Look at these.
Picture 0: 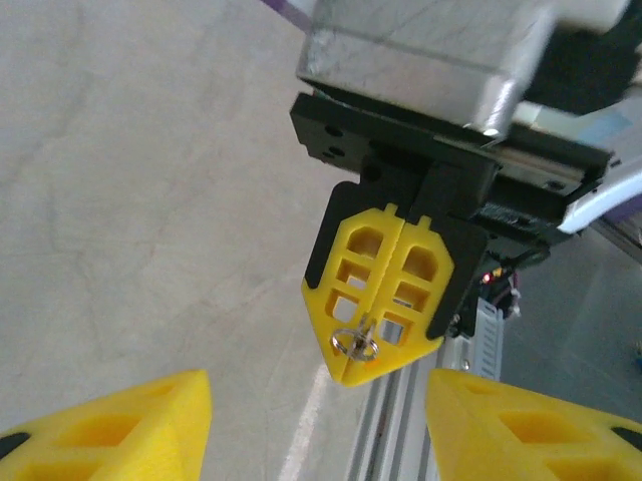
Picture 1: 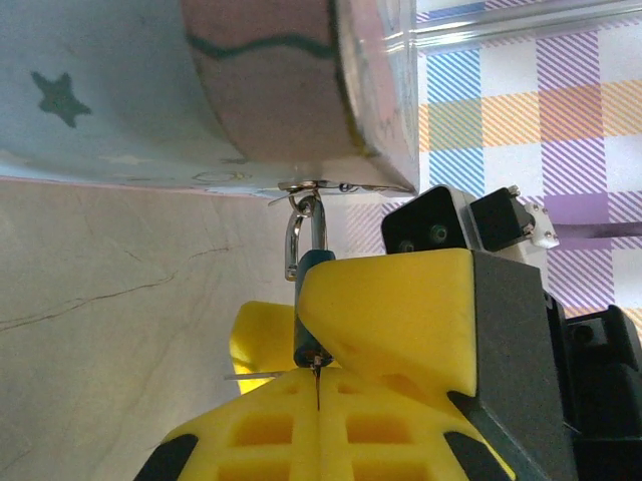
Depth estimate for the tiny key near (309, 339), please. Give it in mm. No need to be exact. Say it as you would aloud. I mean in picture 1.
Ninety-two millimetres
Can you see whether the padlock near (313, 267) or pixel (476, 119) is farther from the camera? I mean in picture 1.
Pixel (476, 119)
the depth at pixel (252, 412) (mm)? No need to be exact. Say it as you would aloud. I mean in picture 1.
Seventy-one millimetres
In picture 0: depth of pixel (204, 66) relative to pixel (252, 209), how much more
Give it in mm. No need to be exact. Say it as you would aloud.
Sixty-five millimetres
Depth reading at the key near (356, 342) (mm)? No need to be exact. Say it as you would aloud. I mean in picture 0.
One hundred thirty-two millimetres
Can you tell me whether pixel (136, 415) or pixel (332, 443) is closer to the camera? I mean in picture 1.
Pixel (332, 443)
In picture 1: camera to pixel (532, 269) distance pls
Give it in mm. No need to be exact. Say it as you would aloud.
One hundred two millimetres
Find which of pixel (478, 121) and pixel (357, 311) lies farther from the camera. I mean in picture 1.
Pixel (478, 121)
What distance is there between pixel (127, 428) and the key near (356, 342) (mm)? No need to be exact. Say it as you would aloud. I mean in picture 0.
Seventy-eight millimetres
